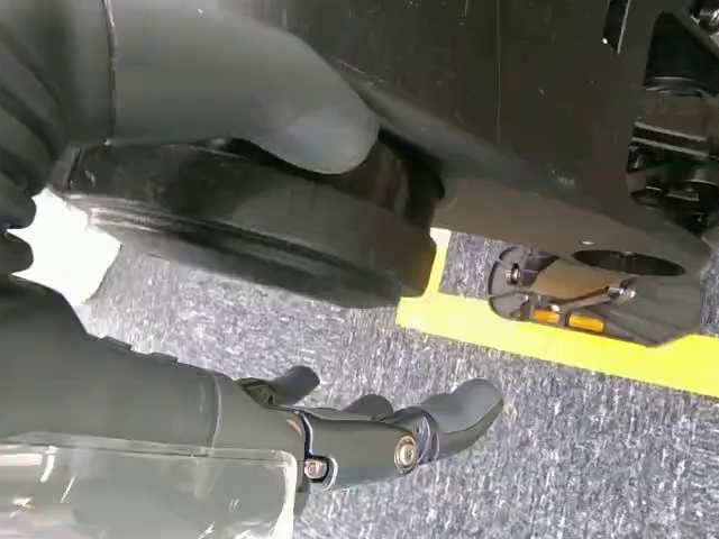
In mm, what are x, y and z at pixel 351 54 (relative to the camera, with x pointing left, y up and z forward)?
(2, 41, 93)

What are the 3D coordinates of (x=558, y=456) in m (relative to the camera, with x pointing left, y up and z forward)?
(-0.181, -0.170, 0.434)

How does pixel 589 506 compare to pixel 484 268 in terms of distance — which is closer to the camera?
pixel 589 506

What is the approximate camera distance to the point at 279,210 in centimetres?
9.9

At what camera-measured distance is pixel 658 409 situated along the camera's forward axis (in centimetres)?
39.7

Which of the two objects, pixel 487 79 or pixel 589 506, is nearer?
pixel 487 79

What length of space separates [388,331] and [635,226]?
428 millimetres

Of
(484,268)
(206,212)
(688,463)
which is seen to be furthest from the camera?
(484,268)

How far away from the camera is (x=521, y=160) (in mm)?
115

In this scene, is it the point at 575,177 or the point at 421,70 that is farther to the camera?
the point at 575,177

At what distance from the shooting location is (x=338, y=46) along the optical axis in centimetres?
9.2

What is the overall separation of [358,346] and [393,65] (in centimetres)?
49.1

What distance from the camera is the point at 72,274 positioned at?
0.84 m

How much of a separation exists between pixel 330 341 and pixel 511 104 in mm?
498

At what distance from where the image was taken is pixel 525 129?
0.376ft

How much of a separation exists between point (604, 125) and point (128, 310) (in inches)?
32.42

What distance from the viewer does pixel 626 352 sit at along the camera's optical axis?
0.42m

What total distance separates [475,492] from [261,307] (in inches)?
13.72

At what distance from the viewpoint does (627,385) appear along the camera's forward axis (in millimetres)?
413

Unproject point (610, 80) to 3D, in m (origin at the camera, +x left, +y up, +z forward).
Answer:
(-0.067, 0.050, 0.127)

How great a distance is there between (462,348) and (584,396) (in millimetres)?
125

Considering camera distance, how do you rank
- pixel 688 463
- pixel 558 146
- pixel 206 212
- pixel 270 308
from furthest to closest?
pixel 270 308, pixel 688 463, pixel 558 146, pixel 206 212

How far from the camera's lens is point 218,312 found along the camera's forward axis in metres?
0.69
